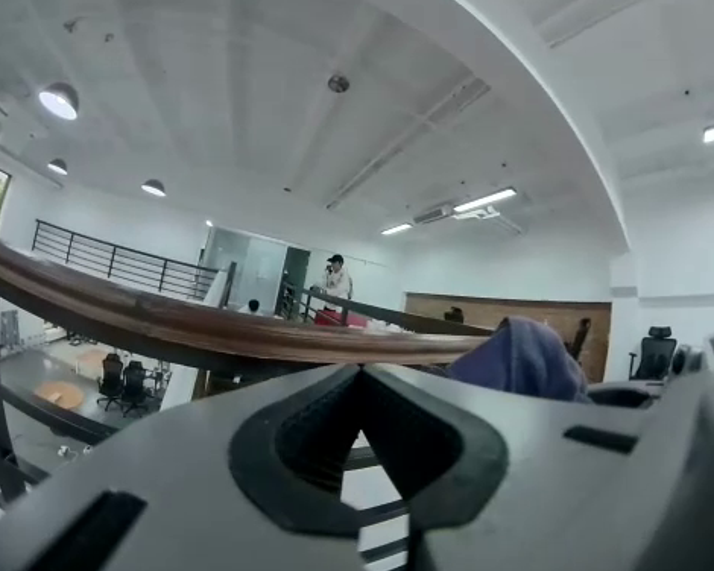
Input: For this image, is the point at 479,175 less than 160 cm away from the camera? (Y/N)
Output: N.
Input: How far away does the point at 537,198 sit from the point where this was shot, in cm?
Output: The depth is 344.3 cm.
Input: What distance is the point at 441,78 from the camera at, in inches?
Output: That's 75.1 in.
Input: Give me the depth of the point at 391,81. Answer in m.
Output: It's about 2.116 m away.
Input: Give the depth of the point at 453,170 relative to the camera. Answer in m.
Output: The depth is 3.504 m.
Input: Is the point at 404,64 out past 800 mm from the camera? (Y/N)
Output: Y.
